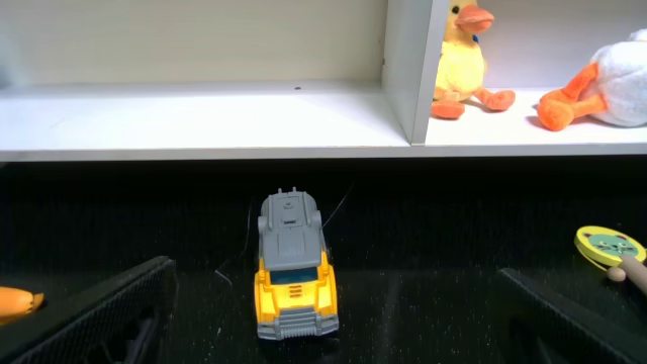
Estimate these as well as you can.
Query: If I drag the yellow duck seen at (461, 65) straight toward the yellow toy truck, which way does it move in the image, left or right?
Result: left
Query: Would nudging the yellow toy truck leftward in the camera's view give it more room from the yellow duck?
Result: yes
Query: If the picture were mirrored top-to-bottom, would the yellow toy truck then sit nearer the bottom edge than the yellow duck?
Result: no
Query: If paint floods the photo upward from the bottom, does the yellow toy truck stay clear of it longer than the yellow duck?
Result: no
